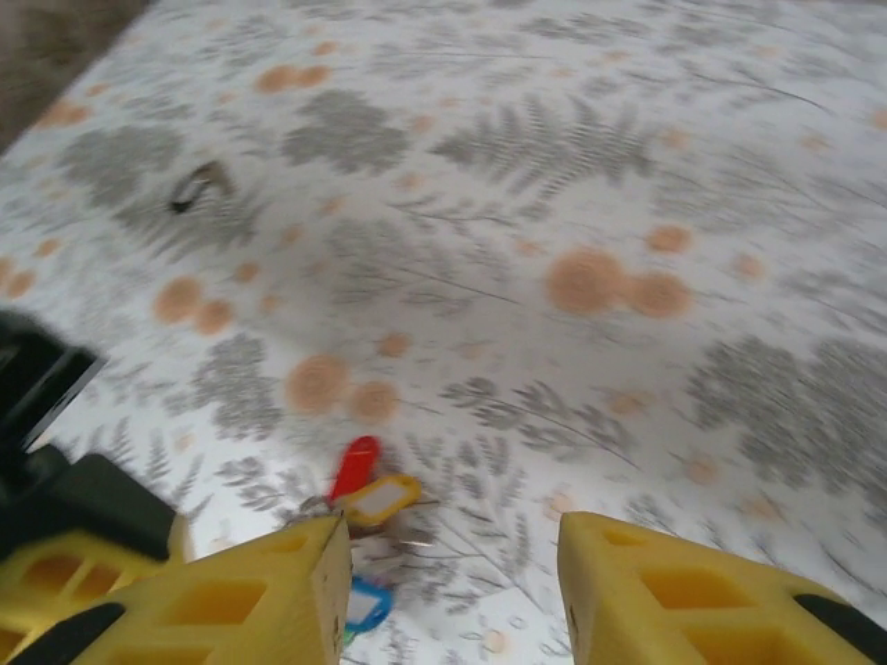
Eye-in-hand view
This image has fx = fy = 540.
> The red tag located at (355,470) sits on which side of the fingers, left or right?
Left, no doubt.
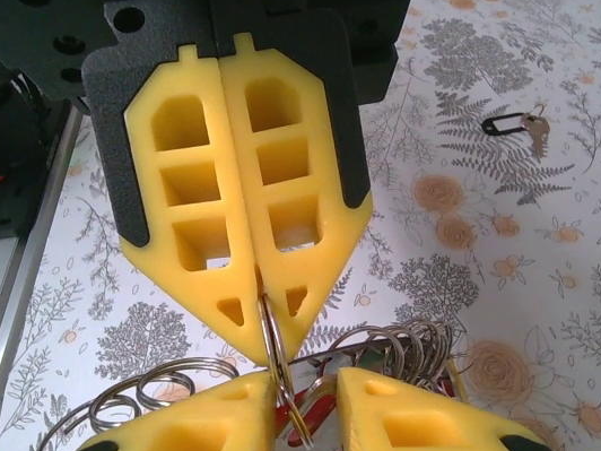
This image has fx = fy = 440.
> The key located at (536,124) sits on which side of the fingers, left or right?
Right, no doubt.
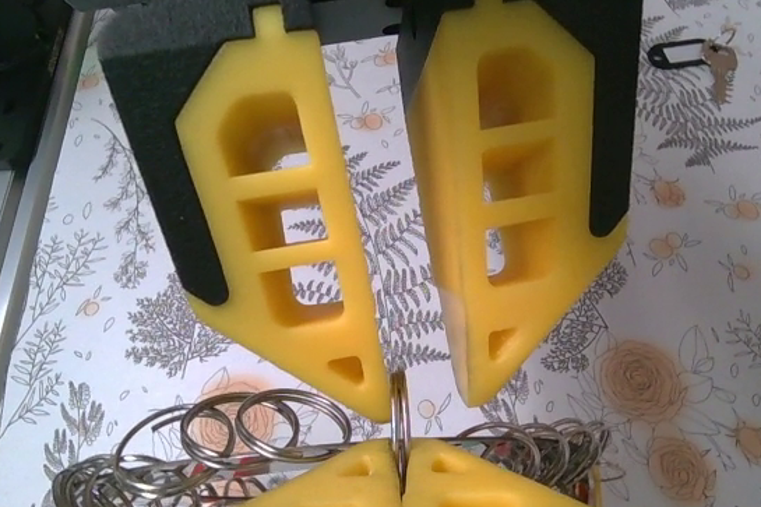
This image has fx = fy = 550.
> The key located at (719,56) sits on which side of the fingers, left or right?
Right, no doubt.
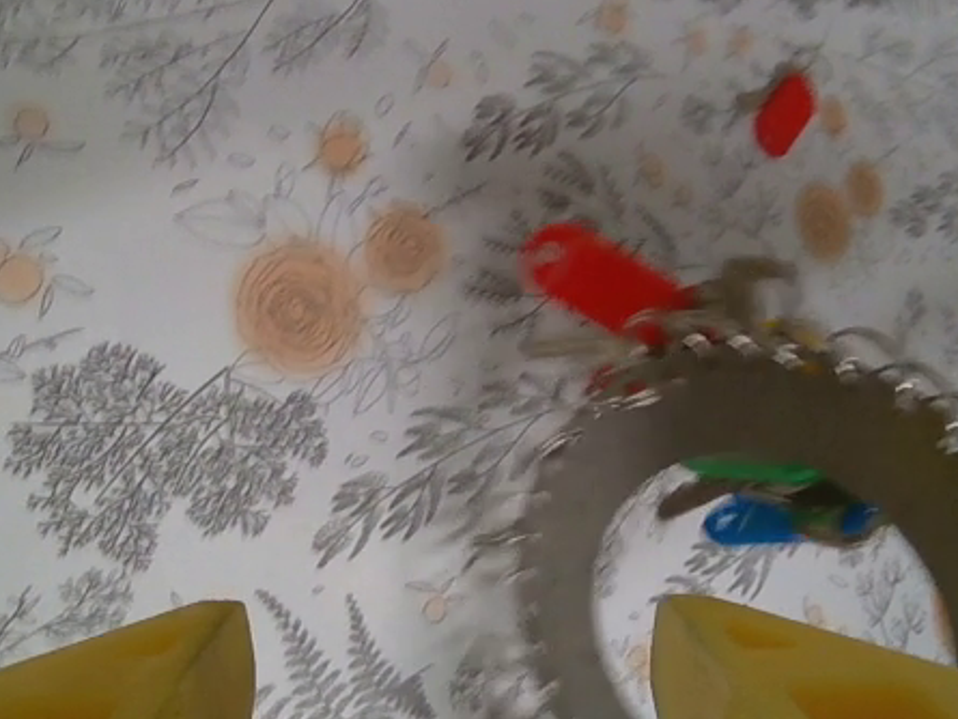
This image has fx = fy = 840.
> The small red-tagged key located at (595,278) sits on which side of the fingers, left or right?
Right, no doubt.
